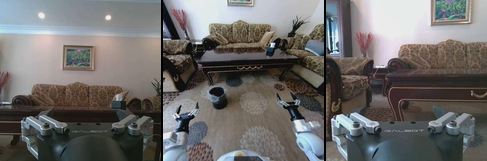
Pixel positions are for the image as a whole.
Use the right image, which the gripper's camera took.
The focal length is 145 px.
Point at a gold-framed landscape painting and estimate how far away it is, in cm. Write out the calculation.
Pixel: (451, 7)
Opposite edges: (431, 9), (471, 6)
Apparent size = √((471 − 431)² + (9 − 6)²) = 40 px
Physical size ≈ 77.2 cm
Distance from the camera = focal length × physical size / apparent size = 145 × 77.2 / 40 = 279.9 cm
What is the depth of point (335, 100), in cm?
110.7
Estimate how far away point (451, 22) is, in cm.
292.3
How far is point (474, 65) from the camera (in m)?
2.497
